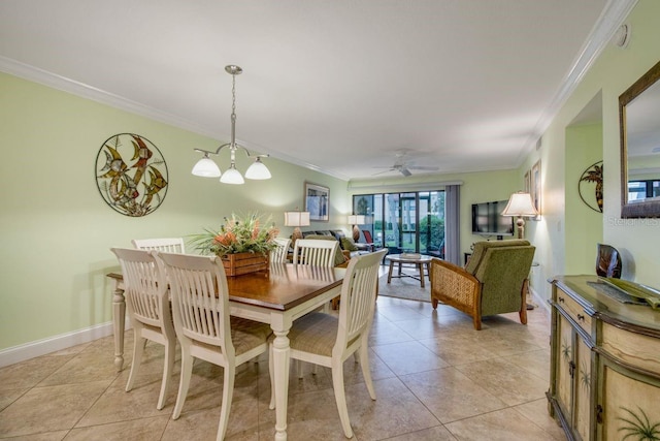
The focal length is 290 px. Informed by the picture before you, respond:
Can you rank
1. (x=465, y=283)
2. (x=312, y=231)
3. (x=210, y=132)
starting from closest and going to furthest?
(x=465, y=283) < (x=210, y=132) < (x=312, y=231)

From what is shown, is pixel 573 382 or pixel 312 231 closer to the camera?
pixel 573 382

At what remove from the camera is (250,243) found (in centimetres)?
219

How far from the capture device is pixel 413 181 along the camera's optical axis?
7.61 metres

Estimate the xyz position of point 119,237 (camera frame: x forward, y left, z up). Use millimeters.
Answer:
(2967, 2172, -170)

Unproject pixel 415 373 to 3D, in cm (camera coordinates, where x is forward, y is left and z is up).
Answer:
(217, -64, -115)

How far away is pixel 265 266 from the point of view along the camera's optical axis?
2332 mm

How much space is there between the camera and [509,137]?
14.1 ft

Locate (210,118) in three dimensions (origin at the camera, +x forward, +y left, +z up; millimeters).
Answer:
(3525, 1458, 1250)

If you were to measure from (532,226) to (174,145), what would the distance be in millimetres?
5371

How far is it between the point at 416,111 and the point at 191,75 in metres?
2.30

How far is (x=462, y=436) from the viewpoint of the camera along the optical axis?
1.54 m

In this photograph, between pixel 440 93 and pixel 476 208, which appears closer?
pixel 440 93

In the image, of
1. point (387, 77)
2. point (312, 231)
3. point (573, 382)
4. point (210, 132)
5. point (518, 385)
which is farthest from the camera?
point (312, 231)

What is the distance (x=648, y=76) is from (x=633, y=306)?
1163 millimetres

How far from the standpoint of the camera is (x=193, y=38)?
1.97 meters

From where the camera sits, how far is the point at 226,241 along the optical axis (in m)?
2.09

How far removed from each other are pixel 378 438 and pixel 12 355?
289cm

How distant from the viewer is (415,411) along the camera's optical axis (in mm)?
1739

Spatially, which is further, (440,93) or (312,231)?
(312,231)

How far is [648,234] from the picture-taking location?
149 centimetres

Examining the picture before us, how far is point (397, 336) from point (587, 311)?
1.92 meters

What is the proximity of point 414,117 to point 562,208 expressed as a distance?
1.82m
